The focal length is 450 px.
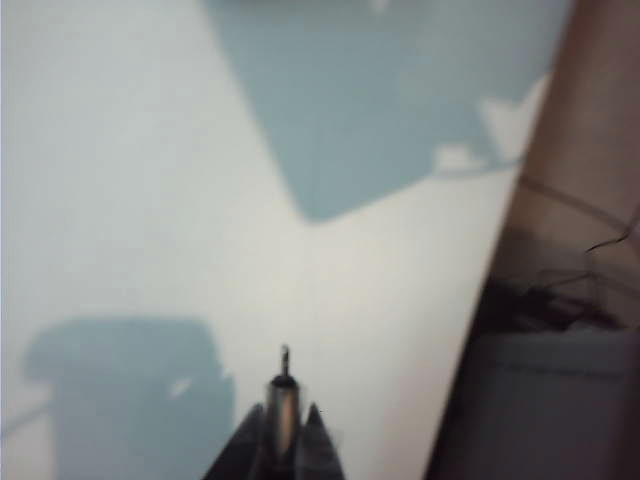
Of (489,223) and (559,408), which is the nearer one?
(489,223)

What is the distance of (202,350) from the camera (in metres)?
0.235

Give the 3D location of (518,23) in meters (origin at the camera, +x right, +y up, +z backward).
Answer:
(0.117, 0.134, -0.281)

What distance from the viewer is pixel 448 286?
26.1 centimetres

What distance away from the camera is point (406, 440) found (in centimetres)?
24.9

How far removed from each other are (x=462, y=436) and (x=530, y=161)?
2.190 feet

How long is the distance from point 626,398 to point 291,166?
44.9 cm

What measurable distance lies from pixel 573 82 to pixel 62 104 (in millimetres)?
1216

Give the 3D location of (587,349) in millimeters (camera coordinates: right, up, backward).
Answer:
(319, -134, -563)

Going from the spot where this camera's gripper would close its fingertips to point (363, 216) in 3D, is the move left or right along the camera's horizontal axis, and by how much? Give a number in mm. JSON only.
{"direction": "right", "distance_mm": 29}

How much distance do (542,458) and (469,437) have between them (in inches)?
8.26

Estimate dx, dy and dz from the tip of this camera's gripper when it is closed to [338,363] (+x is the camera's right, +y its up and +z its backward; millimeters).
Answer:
(15, -29, -152)

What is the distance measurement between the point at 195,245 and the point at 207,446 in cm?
10.2

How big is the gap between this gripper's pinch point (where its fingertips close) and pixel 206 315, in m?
0.152

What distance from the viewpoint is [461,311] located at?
261mm

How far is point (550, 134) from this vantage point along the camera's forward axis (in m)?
1.115

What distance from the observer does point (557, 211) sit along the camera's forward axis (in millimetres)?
1100

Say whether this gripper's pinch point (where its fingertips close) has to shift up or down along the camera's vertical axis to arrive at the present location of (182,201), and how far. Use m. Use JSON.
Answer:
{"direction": "up", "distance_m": 0.059}

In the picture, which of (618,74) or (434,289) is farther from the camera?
(618,74)

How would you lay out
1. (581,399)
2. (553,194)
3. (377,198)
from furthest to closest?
1. (553,194)
2. (581,399)
3. (377,198)

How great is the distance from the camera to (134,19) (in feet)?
0.801

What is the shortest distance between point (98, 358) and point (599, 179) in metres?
1.211

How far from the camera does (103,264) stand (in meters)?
0.231

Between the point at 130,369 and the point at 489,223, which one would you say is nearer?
the point at 130,369

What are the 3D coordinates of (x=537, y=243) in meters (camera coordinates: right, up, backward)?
(0.497, -0.006, -1.084)

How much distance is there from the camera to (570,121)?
1.126 metres

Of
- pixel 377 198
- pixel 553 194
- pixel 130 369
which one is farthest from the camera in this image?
pixel 553 194
